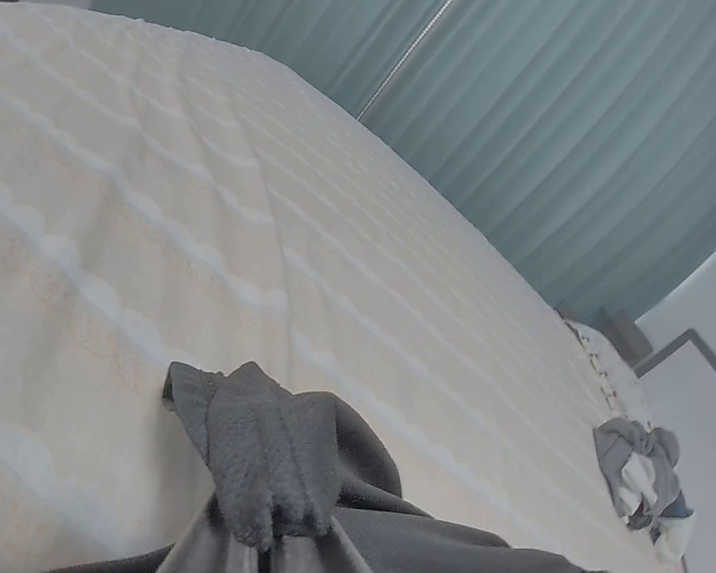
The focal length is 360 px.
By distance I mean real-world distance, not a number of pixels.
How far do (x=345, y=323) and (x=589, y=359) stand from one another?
138.1 cm

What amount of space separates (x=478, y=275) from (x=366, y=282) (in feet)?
1.582

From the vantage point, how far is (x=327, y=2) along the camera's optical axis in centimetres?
128.7

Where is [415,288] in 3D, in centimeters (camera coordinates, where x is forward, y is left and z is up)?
(42.7, -6.7, -0.2)

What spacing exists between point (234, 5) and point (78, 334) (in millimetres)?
1817

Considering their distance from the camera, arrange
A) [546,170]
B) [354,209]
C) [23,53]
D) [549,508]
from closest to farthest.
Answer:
[23,53], [549,508], [354,209], [546,170]

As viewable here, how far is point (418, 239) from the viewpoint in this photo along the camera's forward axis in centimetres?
59.2

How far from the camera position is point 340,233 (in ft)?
1.245

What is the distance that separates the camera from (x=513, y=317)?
74.7cm

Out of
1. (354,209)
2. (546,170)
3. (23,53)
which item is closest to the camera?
(23,53)

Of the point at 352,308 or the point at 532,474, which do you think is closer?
the point at 352,308

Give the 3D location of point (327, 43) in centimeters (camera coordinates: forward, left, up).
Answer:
(137.2, 8.2, 104.1)

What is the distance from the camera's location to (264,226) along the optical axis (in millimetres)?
269

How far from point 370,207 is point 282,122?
205 millimetres

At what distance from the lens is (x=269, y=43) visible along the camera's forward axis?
1.388m

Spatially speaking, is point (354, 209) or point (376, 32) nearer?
point (354, 209)

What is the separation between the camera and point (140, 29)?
431 millimetres

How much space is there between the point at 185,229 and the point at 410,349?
21.2cm

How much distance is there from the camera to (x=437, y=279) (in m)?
0.514

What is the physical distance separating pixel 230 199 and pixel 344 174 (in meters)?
0.322

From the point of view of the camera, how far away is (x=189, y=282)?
0.184 meters

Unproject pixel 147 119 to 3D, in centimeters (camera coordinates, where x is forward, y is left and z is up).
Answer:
(26.1, 17.8, 15.2)
